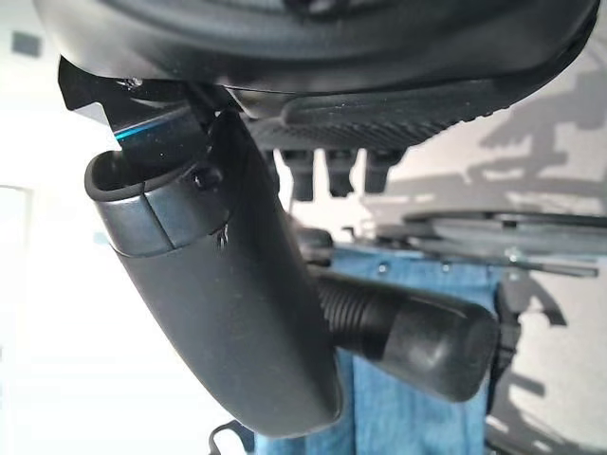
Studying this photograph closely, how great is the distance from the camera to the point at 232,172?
6.5 centimetres

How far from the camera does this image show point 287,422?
9.0cm

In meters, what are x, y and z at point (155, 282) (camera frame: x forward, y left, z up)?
(0.067, 0.035, -0.010)

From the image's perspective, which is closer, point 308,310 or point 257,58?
point 257,58

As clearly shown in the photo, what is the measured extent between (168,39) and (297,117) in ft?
0.11

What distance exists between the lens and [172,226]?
6.1 cm

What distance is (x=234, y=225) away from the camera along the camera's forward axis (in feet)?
0.21

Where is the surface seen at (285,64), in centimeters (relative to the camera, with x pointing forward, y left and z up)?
(5.1, 0.3, 3.0)

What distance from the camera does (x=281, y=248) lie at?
0.07m

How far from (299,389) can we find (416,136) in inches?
3.20

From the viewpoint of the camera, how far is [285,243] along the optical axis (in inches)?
3.03

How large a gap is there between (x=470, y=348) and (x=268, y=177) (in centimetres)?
7.9

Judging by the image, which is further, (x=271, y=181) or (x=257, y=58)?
(x=271, y=181)

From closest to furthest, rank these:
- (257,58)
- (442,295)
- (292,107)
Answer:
(257,58), (292,107), (442,295)

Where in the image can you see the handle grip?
[407,332]

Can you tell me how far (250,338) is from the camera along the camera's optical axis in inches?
2.98

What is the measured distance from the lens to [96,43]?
0.05 m
